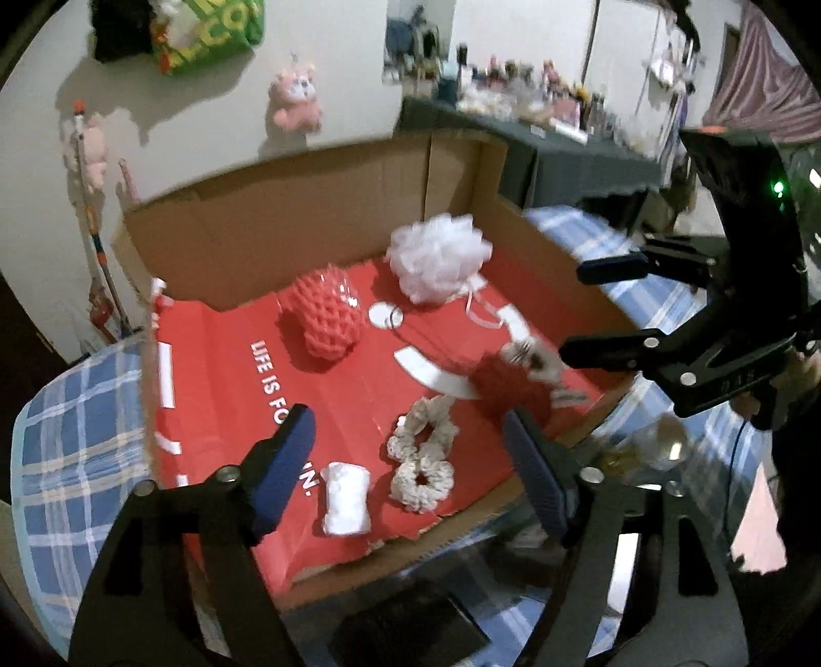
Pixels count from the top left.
Which is further off, the dark table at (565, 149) or the open cardboard box? Answer: The dark table.
Would the cream scrunchie make it through a 2.6 cm-wide passage? Return a boolean. Answer: False
Using depth, how far is the open cardboard box at (288, 241) from the dark table? A rough figure will do. Answer: 83 cm.
